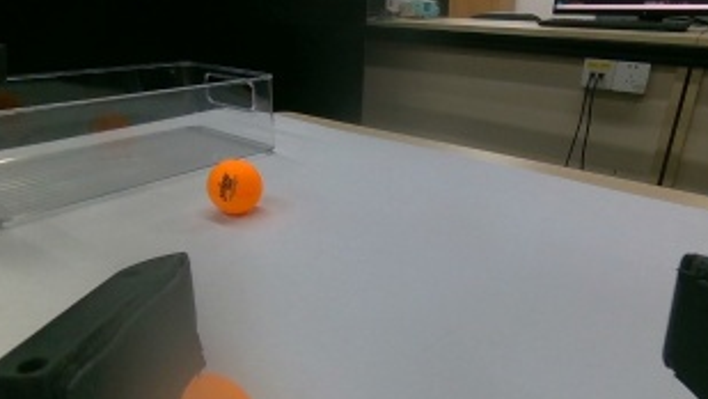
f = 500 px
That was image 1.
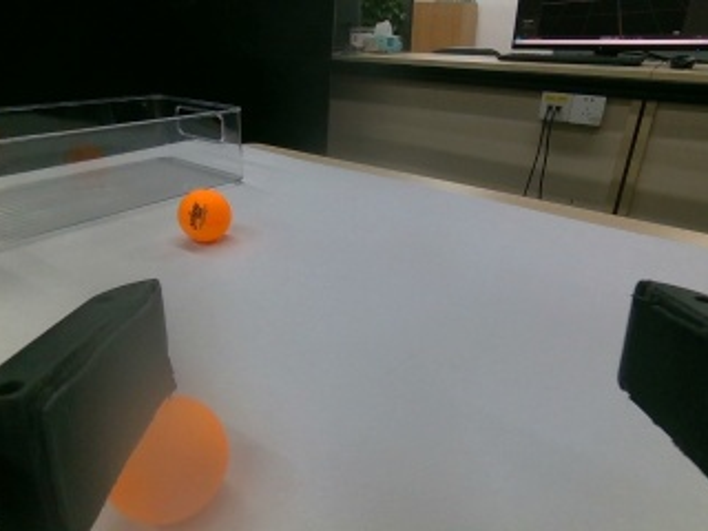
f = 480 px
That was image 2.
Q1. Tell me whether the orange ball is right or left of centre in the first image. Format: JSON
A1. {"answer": "left"}

